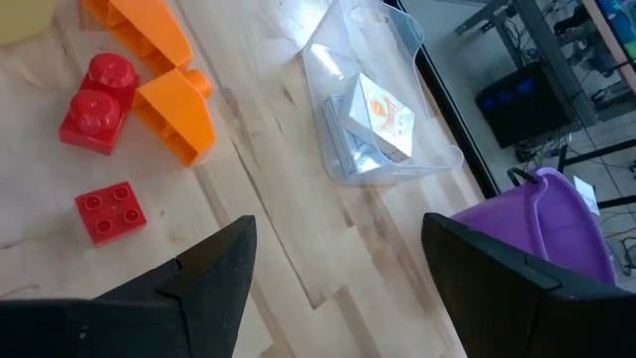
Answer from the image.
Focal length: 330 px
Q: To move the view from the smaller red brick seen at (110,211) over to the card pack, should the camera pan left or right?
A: right
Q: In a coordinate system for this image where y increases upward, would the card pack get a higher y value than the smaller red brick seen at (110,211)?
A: yes
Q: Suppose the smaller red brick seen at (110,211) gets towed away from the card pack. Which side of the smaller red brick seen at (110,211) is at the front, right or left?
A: left
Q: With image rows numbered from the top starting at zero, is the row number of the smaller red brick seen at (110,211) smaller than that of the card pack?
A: no
